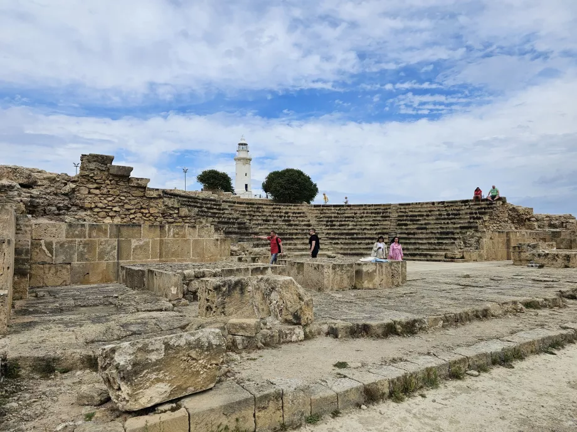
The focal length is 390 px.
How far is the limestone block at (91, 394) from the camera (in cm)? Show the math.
Opposite edges: (76, 397), (110, 397)
Physical span ≈ 23.6 cm
Span in pixels = 110 - 76 = 34 px
Distance from the camera = focal length · physical span / span in pixels = 390 · 23.6 / 34 = 270.7 cm
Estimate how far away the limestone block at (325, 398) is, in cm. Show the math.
Opposite edges: (320, 384), (320, 416)
Physical span ≈ 24.2 cm
Span in pixels = 416 - 384 = 32 px
Distance from the camera = focal length · physical span / span in pixels = 390 · 24.2 / 32 = 294.9 cm
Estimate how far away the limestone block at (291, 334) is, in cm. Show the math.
Opposite edges: (278, 334), (304, 334)
Physical span ≈ 29.0 cm
Span in pixels = 304 - 278 = 26 px
Distance from the camera = focal length · physical span / span in pixels = 390 · 29.0 / 26 = 435.0 cm
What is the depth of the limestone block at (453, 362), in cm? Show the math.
Opposite edges: (437, 356), (466, 357)
Physical span ≈ 28.0 cm
Span in pixels = √((466 - 437)² + (357 - 356)²) = 29 px
Distance from the camera = focal length · physical span / span in pixels = 390 · 28.0 / 29 = 376.6 cm
